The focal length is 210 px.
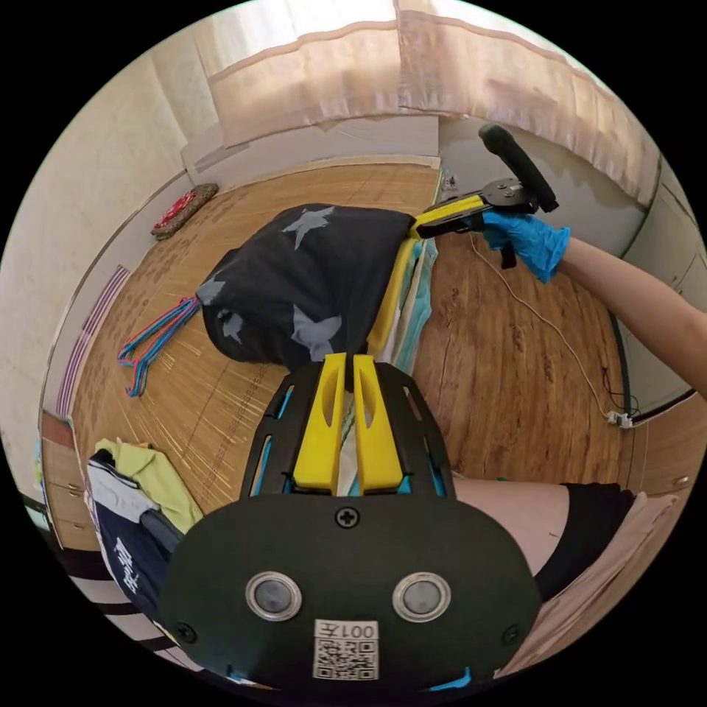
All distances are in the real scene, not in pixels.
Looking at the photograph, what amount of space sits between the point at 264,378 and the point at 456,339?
0.822 m

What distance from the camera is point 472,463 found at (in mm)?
670

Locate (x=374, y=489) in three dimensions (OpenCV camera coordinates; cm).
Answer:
(0.6, 4.4, 6.2)

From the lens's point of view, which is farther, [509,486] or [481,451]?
[481,451]

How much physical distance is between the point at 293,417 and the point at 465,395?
0.852 m

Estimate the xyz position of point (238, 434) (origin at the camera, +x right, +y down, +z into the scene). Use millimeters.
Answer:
(-196, 126, 296)

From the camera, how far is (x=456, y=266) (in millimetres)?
1026

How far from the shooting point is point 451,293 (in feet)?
3.162

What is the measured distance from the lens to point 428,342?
2.919ft

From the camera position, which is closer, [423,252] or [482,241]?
[423,252]

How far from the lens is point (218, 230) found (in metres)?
0.686

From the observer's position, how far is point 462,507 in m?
0.047

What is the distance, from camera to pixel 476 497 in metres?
0.188

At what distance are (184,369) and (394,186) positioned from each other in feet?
2.729

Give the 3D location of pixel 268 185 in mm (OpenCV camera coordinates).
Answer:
(-472, -923, 813)

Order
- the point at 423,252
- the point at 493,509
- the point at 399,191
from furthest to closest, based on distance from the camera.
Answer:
the point at 399,191 > the point at 423,252 > the point at 493,509

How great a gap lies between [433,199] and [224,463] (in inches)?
32.79

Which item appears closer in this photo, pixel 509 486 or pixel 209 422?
pixel 509 486

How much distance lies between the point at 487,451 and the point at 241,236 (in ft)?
4.016

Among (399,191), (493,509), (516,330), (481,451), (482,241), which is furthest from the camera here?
(482,241)

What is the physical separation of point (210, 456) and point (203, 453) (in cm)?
1.9

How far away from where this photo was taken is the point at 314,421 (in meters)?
0.081

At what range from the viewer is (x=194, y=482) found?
267 mm
